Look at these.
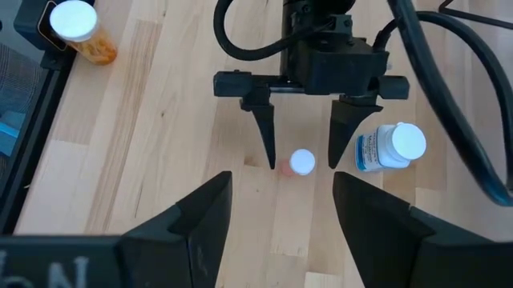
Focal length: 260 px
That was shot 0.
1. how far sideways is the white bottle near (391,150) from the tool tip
13.3 centimetres right
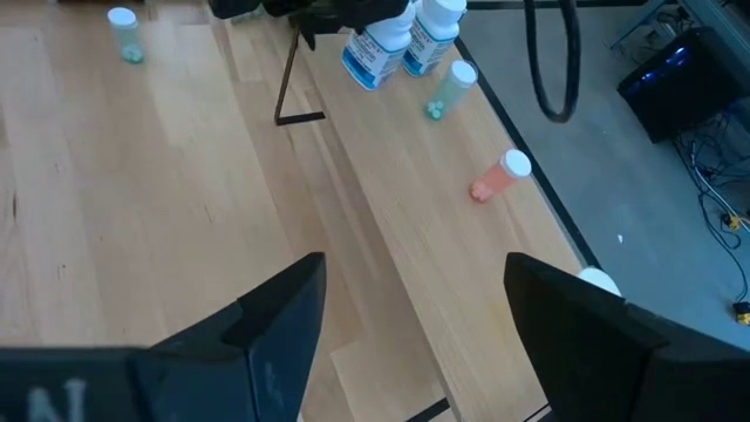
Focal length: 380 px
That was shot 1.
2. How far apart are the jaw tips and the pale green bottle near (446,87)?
28.9 centimetres
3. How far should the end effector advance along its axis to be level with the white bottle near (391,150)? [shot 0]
15.5 centimetres
